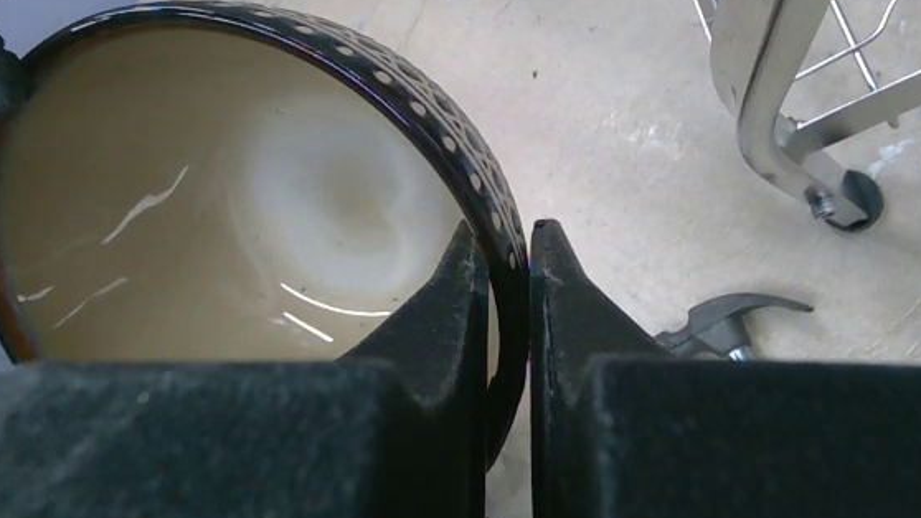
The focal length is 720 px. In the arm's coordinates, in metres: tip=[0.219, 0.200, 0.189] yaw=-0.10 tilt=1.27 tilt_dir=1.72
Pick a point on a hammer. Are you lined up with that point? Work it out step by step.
Hammer: at (717, 332)
Where the gripper would land if it went straight down: (794, 294)
Gap right in the picture ~ -0.027 m
Gap up in the picture ~ -0.015 m
Picture right, in the arm's axes = (cos(yaw), sin(yaw)) = (cos(-0.10), sin(-0.10)) = (0.995, -0.100)
Picture up, in the arm's axes = (-sin(yaw), cos(yaw)) = (0.100, 0.995)
Move = gap right * picture right + gap up * picture up = -0.027 * (0.995, -0.100) + (-0.015) * (0.100, 0.995) = (-0.028, -0.012) m
New position = tip + move = (0.219, 0.200) + (-0.028, -0.012) = (0.191, 0.188) m
Distance to move = sqrt((-0.028)**2 + (-0.012)**2) = 0.030 m
Lined up (within 0.02 m)? 0.030 >= 0.02, so no
